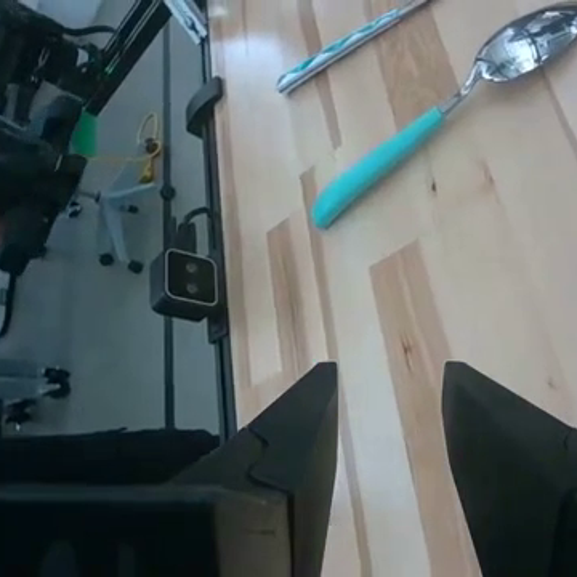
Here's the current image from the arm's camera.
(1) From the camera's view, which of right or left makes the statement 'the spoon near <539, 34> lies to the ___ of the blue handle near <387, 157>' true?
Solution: right
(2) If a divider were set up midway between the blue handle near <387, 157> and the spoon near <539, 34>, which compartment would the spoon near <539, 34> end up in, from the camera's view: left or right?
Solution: right
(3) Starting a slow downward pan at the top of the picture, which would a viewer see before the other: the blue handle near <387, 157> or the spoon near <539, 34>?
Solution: the spoon
